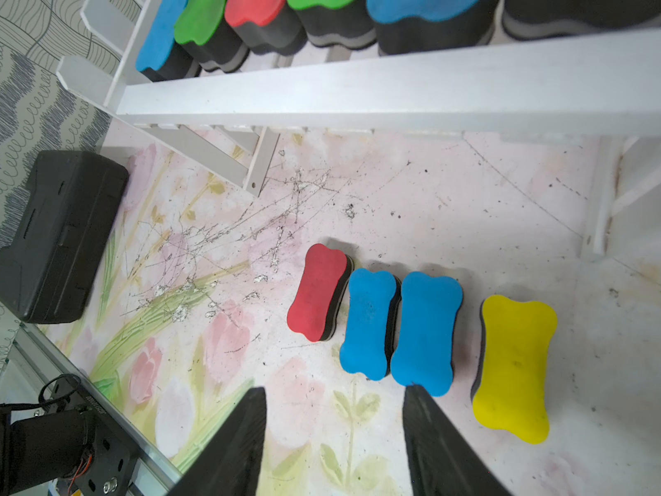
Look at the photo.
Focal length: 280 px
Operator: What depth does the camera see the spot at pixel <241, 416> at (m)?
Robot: 0.080m
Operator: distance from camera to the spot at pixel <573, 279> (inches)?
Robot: 6.7in
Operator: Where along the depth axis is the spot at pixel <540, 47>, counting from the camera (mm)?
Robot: 71mm
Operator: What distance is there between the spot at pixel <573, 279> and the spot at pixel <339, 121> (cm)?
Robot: 17.3cm
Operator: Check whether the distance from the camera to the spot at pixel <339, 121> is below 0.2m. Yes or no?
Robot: Yes
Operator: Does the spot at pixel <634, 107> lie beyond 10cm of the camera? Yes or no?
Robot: No
